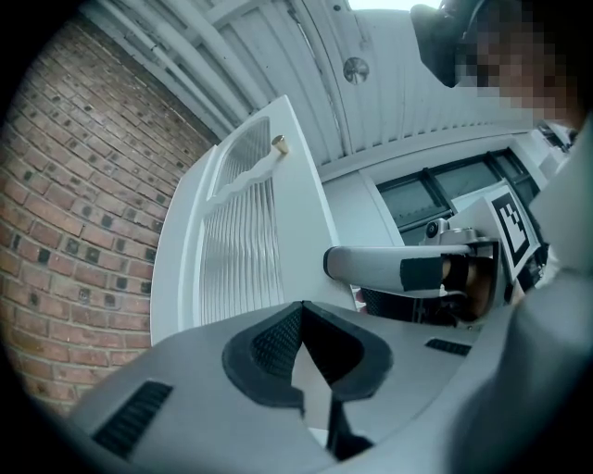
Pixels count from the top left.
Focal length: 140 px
closest to lens, the small brass knob at <279, 143> or the spot at <170, 205>: small brass knob at <279, 143>
closest to lens, the spot at <397, 146> or the spot at <315, 265>: spot at <315, 265>
closest to lens, the spot at <313, 213> or the spot at <422, 218>: spot at <313, 213>
true distance the small brass knob at <279, 143> to the spot at <170, 205> (cm): 51.5
the spot at <373, 217> distance from viewpoint (cm): 132.2
depth to the spot at <331, 118> (cm): 114.8
